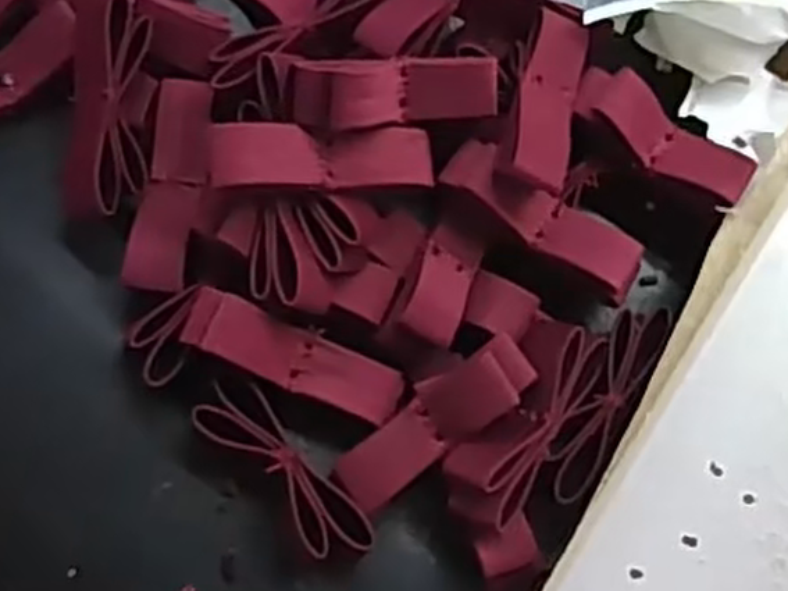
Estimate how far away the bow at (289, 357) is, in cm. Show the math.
Opposite edges: (188, 308), (397, 406)
Actual span ≈ 6.6 cm
Span in the image = √((397 - 188)² + (406 - 308)²) = 231 px
Focal length ≈ 1060 px
Distance from the camera = focal length × actual span / span in the image = 1060 × 6.6 / 231 = 30.3 cm
